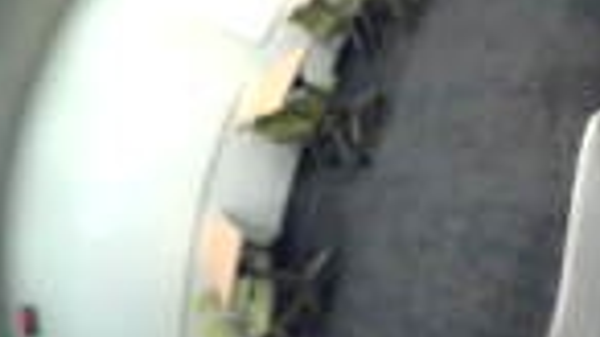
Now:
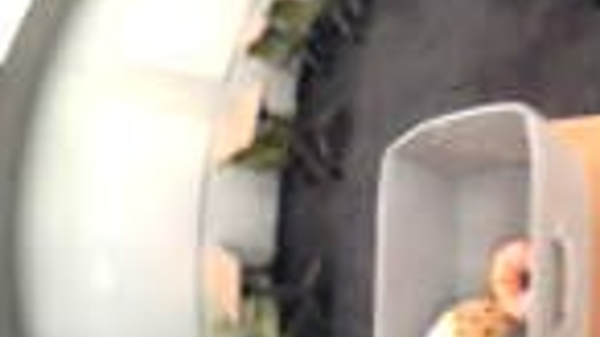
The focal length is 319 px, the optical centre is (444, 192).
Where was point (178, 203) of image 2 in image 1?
[188, 160]
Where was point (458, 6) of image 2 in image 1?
[531, 8]
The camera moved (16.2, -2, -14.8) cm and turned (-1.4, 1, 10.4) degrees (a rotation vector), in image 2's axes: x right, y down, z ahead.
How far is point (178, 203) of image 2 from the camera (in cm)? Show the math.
Same point in image 1: (188, 160)
Lens distortion: too large to triangulate
Depth ≈ 192.4 cm
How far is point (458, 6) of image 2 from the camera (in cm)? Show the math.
Same point in image 1: (531, 8)
Lens distortion: too large to triangulate
Depth ≈ 158.2 cm
